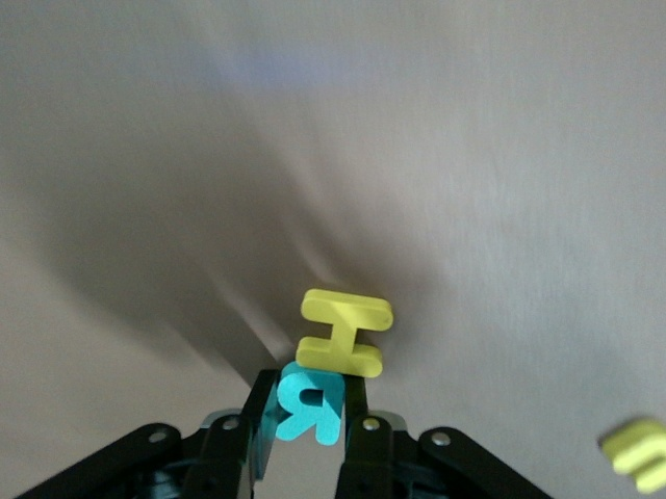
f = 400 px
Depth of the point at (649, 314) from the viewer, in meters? Approximately 0.139 meters.
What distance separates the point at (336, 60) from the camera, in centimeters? About 11.6 centimeters from the camera.
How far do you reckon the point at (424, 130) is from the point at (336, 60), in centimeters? Looks like 3.3 centimeters.
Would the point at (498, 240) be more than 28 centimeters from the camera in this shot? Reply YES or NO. NO
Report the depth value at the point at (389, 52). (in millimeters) 115 millimeters from the camera.
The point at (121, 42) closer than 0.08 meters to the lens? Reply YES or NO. NO
